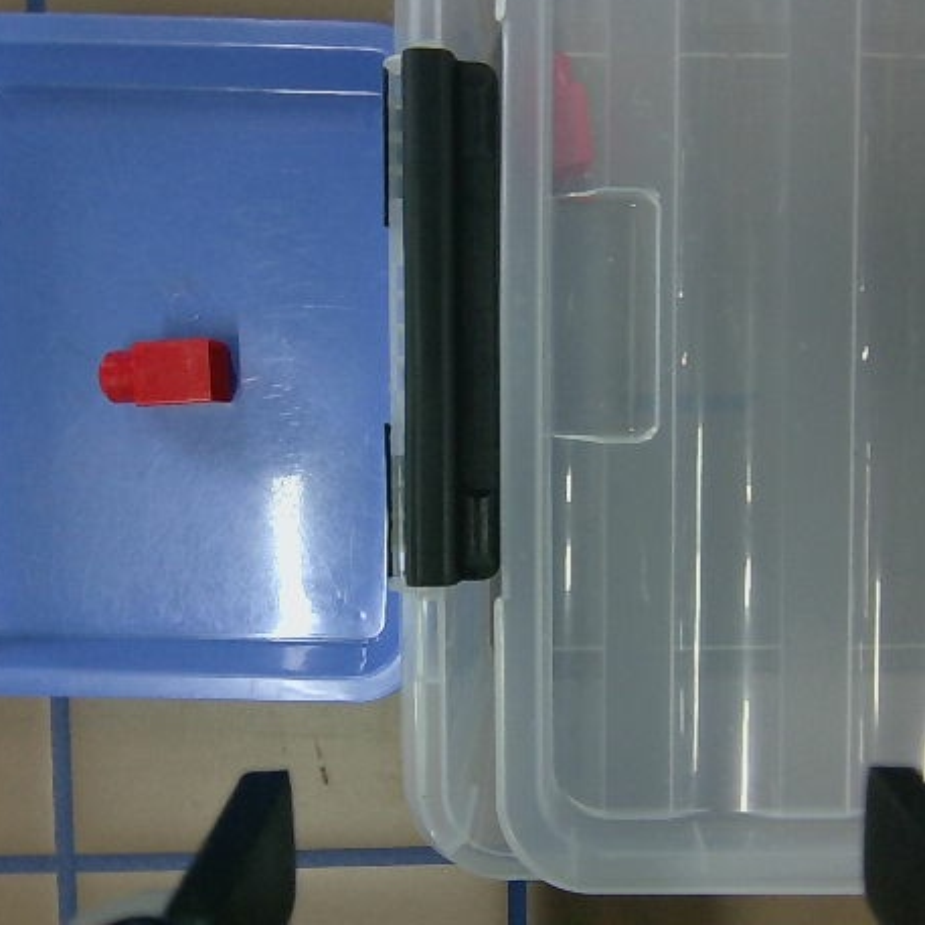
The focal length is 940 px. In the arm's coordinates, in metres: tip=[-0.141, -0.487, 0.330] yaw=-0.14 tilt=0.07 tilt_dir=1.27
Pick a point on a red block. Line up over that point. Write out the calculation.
Red block: at (169, 373)
Spot straight below the gripper: (529, 531)
Offset right in the picture ≈ -0.175 m
Offset up in the picture ≈ 0.082 m
Picture right, in the arm's axes = (cos(yaw), sin(yaw)) = (cos(-0.14), sin(-0.14)) = (0.990, -0.140)
Picture up, in the arm's axes = (-sin(yaw), cos(yaw)) = (0.140, 0.990)
Move = offset right × picture right + offset up × picture up = -0.175 × (0.990, -0.140) + 0.082 × (0.140, 0.990) = (-0.162, 0.106) m
Target = tip + move = (-0.141, -0.487) + (-0.162, 0.106) = (-0.303, -0.381) m
Distance to move = √((-0.162)² + 0.106²) = 0.194 m
Lined up before the move (within 0.02 m)? 0.194 ≥ 0.02, so no
